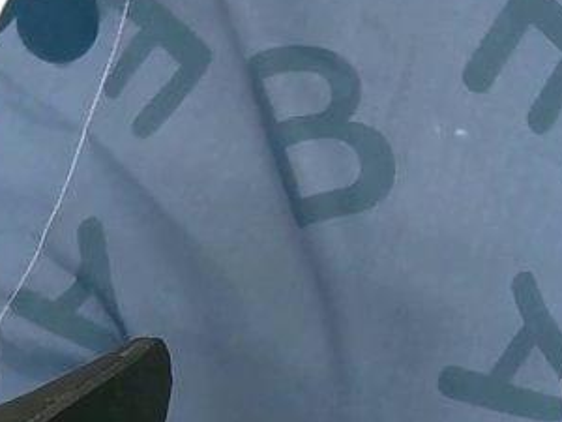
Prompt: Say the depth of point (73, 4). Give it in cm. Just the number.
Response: 29.4

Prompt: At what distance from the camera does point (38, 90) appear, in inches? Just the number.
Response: 11.6

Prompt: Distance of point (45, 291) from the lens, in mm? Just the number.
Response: 289

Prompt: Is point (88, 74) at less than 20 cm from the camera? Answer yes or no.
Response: No.

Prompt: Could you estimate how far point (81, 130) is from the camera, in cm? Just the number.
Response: 29.1

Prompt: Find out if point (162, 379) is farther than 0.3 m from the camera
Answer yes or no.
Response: No.

